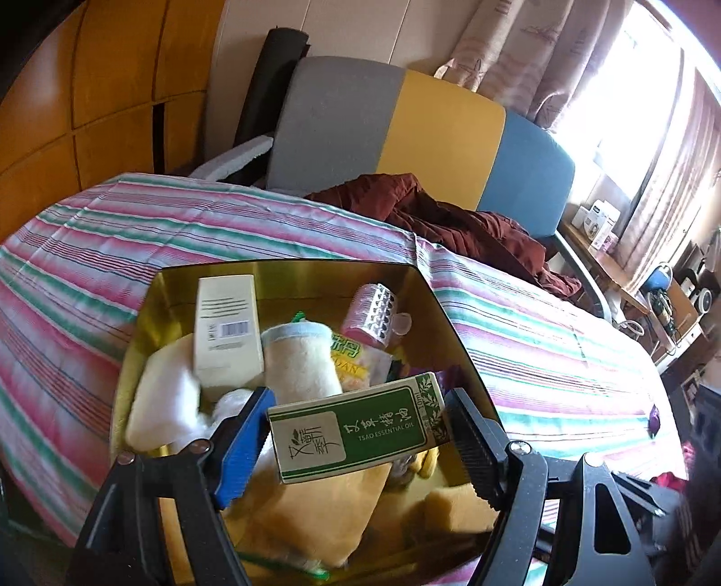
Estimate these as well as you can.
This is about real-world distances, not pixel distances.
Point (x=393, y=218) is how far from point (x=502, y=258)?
248 mm
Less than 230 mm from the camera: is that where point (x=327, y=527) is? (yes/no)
yes
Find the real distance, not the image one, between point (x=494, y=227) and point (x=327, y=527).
627 mm
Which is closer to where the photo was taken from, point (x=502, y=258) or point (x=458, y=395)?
point (x=458, y=395)
